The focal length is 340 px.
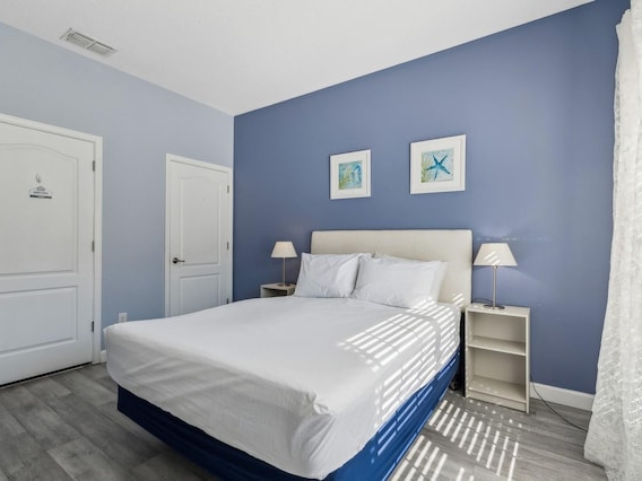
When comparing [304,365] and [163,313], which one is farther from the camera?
[163,313]

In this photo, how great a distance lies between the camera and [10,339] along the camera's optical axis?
263 centimetres

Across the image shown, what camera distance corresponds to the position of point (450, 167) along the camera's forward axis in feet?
9.71

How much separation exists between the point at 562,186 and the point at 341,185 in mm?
1894

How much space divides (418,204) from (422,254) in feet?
1.55

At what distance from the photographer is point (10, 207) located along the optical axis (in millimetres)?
2606

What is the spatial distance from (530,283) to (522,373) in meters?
0.69

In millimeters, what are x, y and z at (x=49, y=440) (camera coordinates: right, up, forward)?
(-1586, -1169, 1912)

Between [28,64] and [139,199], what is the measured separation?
137 cm

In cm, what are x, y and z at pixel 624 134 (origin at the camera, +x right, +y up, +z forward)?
(163, 57, 186)

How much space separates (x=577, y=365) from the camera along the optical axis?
248cm

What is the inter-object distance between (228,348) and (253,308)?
902 mm

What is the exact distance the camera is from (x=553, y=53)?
8.40ft

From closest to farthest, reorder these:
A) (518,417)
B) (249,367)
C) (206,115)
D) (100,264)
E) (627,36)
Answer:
(249,367), (627,36), (518,417), (100,264), (206,115)

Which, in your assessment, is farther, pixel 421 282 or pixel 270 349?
pixel 421 282

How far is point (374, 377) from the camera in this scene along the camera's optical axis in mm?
1378

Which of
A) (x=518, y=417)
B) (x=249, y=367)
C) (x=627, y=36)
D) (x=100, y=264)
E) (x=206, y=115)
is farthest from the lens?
(x=206, y=115)

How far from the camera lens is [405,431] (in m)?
1.69

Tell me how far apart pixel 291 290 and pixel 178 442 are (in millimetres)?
2187

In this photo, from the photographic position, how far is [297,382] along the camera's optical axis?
122 centimetres

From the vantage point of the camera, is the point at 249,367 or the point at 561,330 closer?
the point at 249,367

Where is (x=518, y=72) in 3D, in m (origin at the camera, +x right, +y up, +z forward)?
(1.54, 1.32, 2.69)

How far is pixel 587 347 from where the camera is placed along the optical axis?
2.45 m
